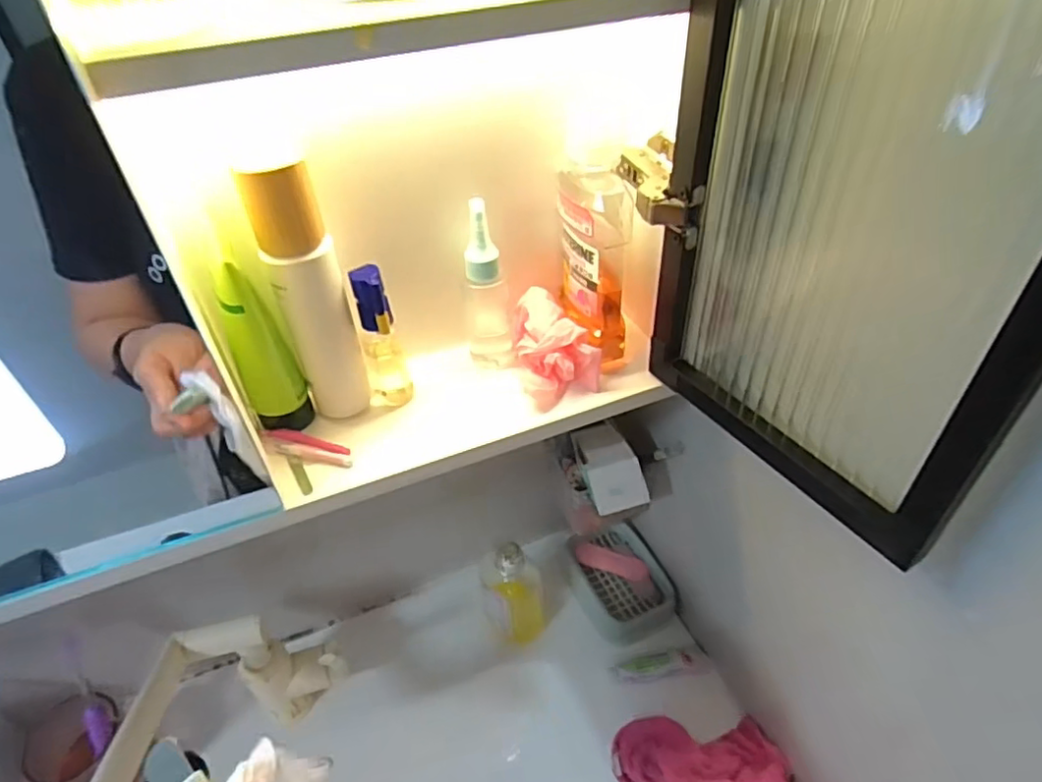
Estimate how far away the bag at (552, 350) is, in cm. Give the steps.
Edge pixels: (541, 287), (541, 412)
True span: about 8.9 cm
Span in pixels = 412 - 287 = 125 px
Focal length: about 620 px
Depth = focal length * true span / span in pixels = 620 * 8.9 / 125 = 44.1 cm
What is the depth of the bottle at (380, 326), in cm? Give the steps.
Edge pixels: (365, 264), (396, 407)
True span: about 9.8 cm
Span in pixels = sqrt((396 - 365)^2 + (407 - 264)^2) = 146 px
Depth = focal length * true span / span in pixels = 620 * 9.8 / 146 = 41.6 cm
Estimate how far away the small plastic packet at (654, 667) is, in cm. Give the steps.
Edge pixels: (612, 673), (706, 655)
True span: about 9.6 cm
Span in pixels = sqrt((706 - 612)^2 + (673 - 655)^2) = 96 px
Depth = focal length * true span / span in pixels = 620 * 9.6 / 96 = 62.0 cm
